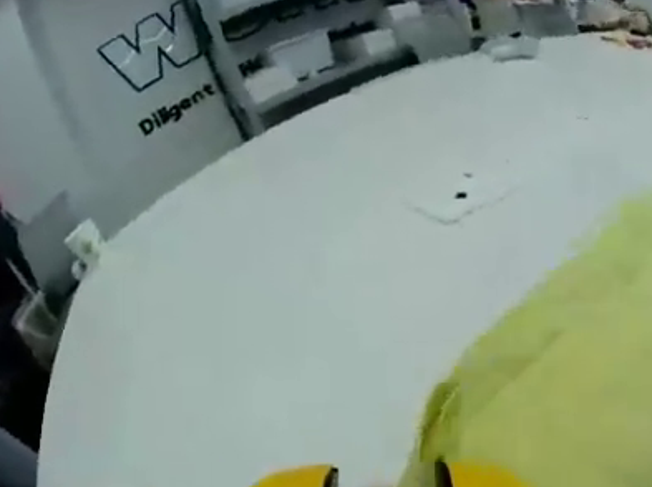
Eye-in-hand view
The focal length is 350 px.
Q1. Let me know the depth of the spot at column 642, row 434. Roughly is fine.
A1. 8 centimeters

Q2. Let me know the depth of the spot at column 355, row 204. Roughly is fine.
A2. 31 centimeters

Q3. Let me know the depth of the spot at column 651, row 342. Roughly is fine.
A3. 10 centimeters

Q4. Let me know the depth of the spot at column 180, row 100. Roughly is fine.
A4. 205 centimeters

